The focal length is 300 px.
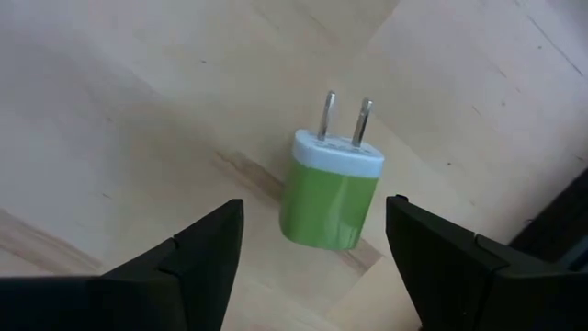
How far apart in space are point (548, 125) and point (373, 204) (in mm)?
89

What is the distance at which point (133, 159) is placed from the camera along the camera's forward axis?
0.122 metres

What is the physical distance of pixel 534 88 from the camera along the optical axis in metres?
0.132

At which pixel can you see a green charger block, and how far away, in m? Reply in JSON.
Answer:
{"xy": [333, 195], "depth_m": 0.107}

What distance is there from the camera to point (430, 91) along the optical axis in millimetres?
127

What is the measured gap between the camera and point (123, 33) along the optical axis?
0.110 m

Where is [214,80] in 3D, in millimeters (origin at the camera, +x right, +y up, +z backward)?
(-31, 33, -117)

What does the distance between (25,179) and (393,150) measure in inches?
6.05

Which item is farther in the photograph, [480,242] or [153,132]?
[153,132]

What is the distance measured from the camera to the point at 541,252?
0.472 feet

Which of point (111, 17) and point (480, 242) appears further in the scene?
point (111, 17)

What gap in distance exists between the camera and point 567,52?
0.423ft

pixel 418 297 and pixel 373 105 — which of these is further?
pixel 373 105

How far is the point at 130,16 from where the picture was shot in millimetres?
109

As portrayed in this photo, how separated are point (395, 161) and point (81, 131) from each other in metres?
0.131

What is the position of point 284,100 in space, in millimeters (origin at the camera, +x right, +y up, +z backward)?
(-3, 26, -122)

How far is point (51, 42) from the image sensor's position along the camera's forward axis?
0.108 meters

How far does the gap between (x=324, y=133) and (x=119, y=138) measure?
82 millimetres
